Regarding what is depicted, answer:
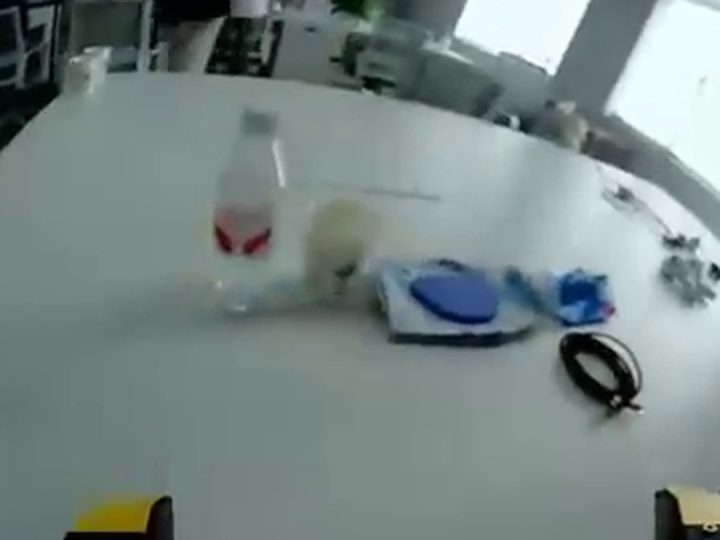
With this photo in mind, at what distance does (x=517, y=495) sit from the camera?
28.1 cm

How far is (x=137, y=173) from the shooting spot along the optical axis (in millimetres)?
515

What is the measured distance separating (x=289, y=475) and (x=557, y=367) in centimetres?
30.9

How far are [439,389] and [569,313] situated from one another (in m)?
0.251

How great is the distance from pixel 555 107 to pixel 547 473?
2.356m

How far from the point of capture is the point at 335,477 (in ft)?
0.873

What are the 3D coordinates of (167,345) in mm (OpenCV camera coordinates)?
(-158, 57, 317)

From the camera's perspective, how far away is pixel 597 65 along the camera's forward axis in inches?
97.21

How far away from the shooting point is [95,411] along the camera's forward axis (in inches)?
9.91

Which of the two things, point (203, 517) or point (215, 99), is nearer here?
point (203, 517)

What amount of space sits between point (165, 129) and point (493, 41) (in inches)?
154.36

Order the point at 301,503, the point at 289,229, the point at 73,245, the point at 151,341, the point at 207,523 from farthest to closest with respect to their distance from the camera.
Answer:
the point at 289,229 → the point at 73,245 → the point at 151,341 → the point at 301,503 → the point at 207,523

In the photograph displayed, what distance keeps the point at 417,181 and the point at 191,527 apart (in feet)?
2.012

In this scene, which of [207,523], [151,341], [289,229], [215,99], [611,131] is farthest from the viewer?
[611,131]

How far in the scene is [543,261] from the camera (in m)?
0.609

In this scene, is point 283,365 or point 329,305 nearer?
point 283,365

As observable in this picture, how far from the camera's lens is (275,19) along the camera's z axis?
262.2 centimetres

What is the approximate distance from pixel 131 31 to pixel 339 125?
85.97 inches

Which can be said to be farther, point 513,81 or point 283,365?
point 513,81

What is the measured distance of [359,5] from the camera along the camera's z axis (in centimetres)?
308.7

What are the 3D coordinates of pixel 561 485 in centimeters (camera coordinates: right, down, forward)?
(16.8, 17.9, 29.5)

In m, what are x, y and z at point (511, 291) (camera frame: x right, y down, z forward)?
(0.181, 0.023, 0.488)

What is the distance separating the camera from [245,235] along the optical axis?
0.317 meters
